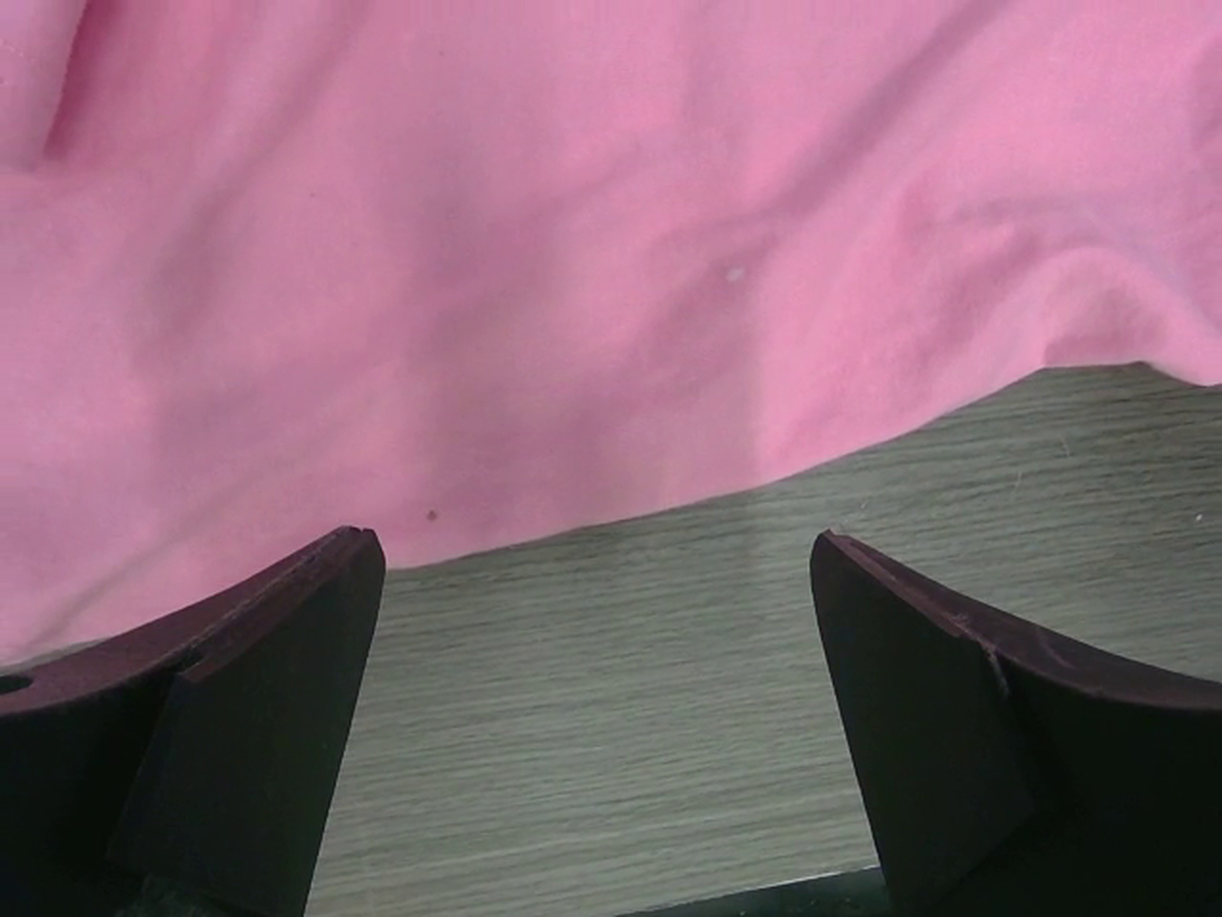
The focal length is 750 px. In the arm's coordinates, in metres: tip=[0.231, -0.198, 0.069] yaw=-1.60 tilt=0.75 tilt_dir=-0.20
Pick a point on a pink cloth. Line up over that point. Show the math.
Pink cloth: at (451, 276)
Where the gripper would land: (567, 503)
Gap right in the image ~ -0.029 m
Gap up in the image ~ 0.059 m
Image right, in the arm's axes = (cos(yaw), sin(yaw)) = (cos(-1.60), sin(-1.60)) = (-0.029, -1.000)
Image up, in the arm's axes = (-sin(yaw), cos(yaw)) = (1.000, -0.029)
Move = gap right * image right + gap up * image up = -0.029 * (-0.029, -1.000) + 0.059 * (1.000, -0.029) = (0.060, 0.027) m
Target = tip + move = (0.231, -0.198) + (0.060, 0.027) = (0.291, -0.171) m
Distance to move = sqrt(0.060**2 + 0.027**2) = 0.066 m
Already lined up (within 0.02 m)? 0.066 >= 0.02, so no
